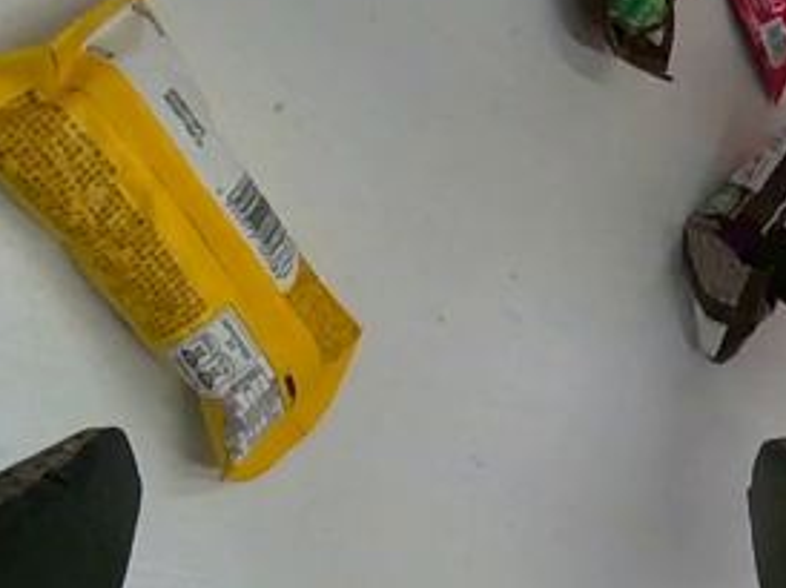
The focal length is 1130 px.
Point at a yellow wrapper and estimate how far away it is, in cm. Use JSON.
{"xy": [87, 121], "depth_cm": 26.8}
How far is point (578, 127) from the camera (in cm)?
42.5
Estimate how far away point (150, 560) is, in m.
0.32
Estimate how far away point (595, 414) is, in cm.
45.3
